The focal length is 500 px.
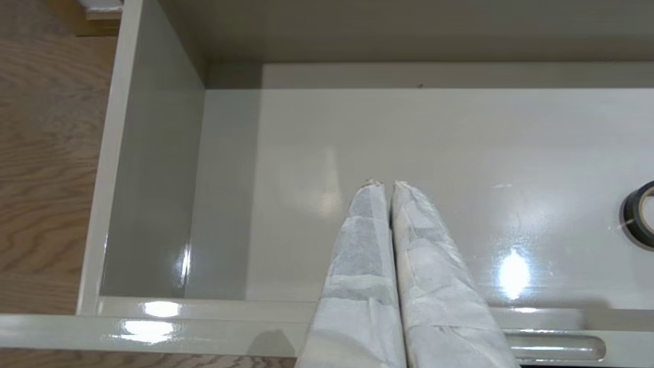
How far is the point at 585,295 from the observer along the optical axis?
0.442 meters

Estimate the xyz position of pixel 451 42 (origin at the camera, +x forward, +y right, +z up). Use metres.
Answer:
(0.508, 0.126, 0.142)

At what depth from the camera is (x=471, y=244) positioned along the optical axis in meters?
0.470

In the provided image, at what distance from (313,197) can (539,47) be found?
27.3cm

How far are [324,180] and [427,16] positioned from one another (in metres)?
0.184

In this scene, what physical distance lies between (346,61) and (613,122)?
281 mm

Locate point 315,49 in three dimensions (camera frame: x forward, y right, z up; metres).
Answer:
(0.533, -0.011, 0.140)

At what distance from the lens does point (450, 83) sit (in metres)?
0.531

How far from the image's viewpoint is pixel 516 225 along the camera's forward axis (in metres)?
0.476

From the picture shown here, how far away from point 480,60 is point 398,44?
91mm

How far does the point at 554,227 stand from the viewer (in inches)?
18.56

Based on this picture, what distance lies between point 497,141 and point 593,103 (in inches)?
4.13

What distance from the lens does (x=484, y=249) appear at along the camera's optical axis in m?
0.469

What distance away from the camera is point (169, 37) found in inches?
17.96

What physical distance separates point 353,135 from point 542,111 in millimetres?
196

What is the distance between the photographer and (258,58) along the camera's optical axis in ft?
1.818

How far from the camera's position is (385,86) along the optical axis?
1.768 ft

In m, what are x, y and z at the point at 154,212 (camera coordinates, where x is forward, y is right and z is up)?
(0.399, -0.137, -0.023)
